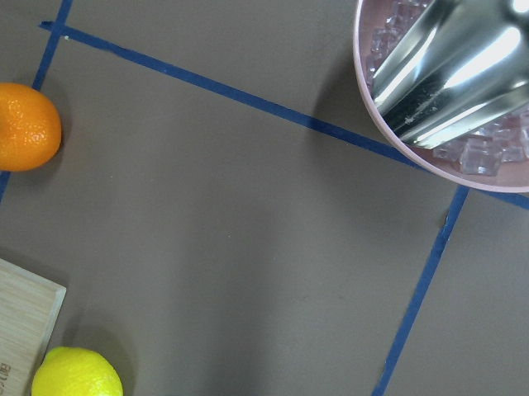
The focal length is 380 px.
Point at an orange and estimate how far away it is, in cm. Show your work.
Position in the image: (30, 121)
Edges: (30, 87), (30, 168)
Span in the image = 168 − 87 = 81 px
True span ≈ 7.1 cm
Distance from the camera = focal length × true span / span in the image = 380 × 7.1 / 81 = 33.3 cm
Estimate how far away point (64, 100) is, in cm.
36.7
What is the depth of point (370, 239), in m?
0.350
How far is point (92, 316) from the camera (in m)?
0.373
